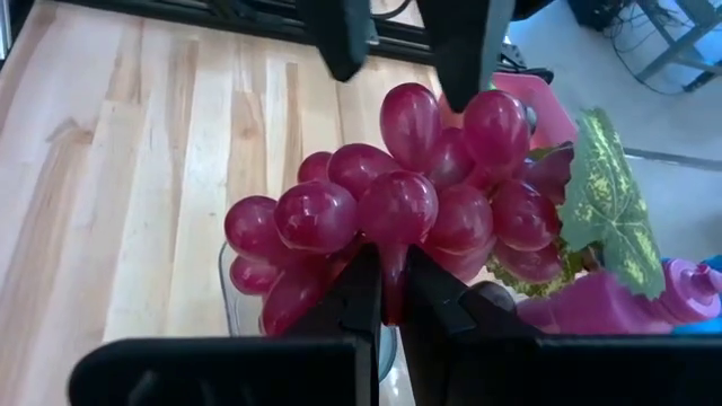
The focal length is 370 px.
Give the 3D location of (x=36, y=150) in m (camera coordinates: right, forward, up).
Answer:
(-0.315, 0.353, 0.049)

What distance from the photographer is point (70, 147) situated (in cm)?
36.5

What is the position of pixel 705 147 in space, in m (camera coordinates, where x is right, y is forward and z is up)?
(2.489, 2.607, 0.388)

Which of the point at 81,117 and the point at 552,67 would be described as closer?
the point at 81,117

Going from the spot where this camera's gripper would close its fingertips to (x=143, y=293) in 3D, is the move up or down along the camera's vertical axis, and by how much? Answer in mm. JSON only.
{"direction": "down", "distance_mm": 63}

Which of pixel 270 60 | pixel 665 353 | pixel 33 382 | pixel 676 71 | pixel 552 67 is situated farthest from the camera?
pixel 676 71

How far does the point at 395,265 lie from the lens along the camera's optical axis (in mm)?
93

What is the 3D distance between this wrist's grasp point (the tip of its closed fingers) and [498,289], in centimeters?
31.2

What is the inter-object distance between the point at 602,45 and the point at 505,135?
3.712 metres

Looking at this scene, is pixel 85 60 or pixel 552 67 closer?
pixel 85 60

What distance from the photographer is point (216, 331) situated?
0.325m

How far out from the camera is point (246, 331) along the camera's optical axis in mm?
333

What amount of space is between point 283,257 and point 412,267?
0.146 feet

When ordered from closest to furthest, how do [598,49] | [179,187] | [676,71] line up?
[179,187], [598,49], [676,71]

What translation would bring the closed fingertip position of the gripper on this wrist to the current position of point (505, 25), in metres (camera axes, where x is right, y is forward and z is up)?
(0.033, 0.000, 0.071)

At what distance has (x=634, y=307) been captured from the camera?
0.965ft

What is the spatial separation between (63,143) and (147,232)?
0.131m

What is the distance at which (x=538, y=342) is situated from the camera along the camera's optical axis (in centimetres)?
3.6

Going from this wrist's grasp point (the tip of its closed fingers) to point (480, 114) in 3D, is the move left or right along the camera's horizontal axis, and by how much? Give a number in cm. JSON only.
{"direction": "right", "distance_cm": 2.3}

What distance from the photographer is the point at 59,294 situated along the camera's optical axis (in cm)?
30.1

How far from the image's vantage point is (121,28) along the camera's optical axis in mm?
460

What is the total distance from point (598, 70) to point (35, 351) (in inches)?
133.31

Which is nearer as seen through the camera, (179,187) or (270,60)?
(179,187)

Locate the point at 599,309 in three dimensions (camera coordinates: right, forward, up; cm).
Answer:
(20.5, 31.0, -9.3)

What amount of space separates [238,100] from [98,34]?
0.610ft

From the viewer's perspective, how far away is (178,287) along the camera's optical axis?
333 millimetres

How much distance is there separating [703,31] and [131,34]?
355.2cm
